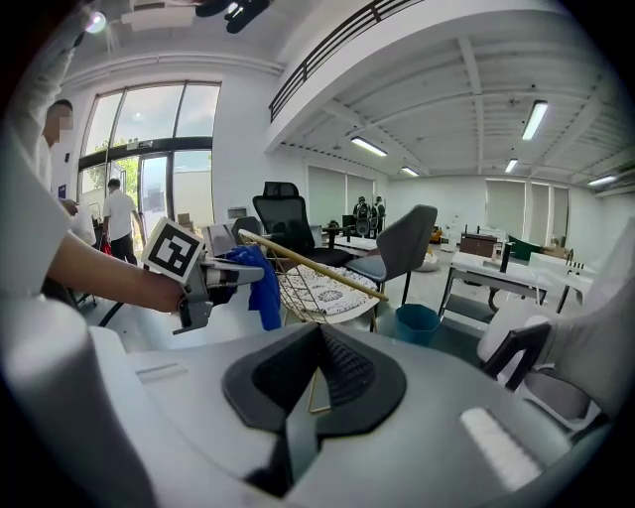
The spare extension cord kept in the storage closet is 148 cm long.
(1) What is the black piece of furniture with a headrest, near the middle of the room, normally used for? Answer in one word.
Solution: Sitting
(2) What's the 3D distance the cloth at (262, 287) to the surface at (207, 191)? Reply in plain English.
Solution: Straight-line distance, the cloth at (262, 287) to the surface at (207, 191): 3.83 m.
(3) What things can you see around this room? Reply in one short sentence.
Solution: I can see chairs, desks, a blue bin, a blue cloth, large windows, ceiling lights and people.
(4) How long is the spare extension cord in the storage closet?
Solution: It's 148 cm long.
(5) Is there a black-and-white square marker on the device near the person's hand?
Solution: Yes, there is.
